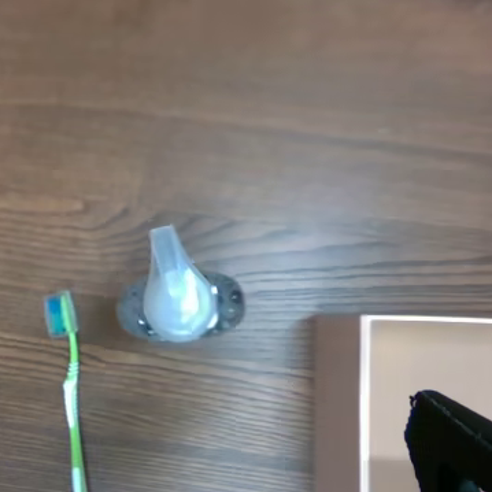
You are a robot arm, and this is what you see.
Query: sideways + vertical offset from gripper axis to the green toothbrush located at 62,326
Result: Left 10.8 centimeters; down 14.8 centimeters.
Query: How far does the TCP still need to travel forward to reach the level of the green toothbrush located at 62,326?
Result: 23.0 centimeters.
